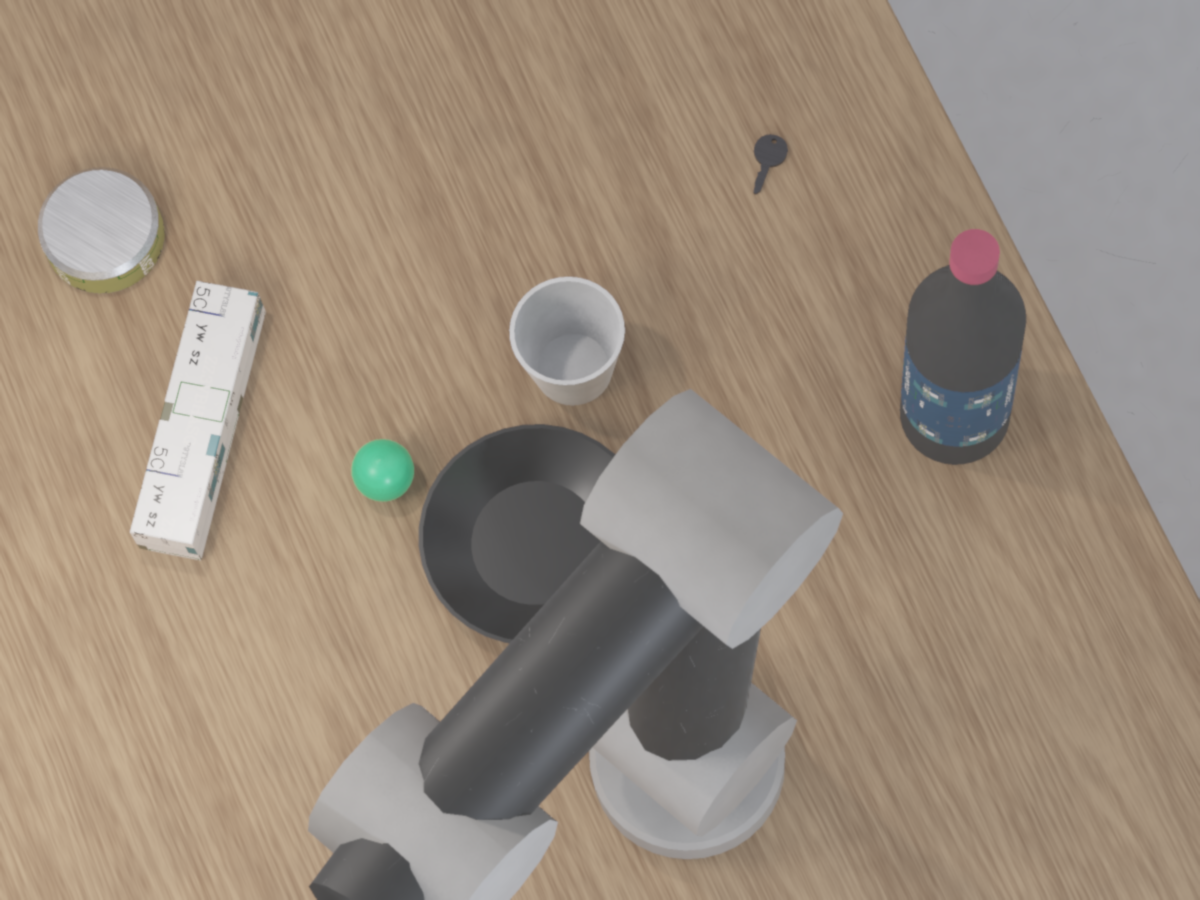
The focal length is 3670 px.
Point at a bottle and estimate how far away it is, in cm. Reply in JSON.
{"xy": [962, 354], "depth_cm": 232.2}
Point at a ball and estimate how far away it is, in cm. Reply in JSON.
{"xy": [382, 470], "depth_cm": 248.6}
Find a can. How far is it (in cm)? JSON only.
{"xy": [101, 230], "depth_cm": 256.0}
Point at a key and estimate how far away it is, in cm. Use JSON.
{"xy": [768, 157], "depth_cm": 258.6}
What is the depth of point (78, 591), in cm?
251.4
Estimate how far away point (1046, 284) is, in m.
3.191
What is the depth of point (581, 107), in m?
2.609
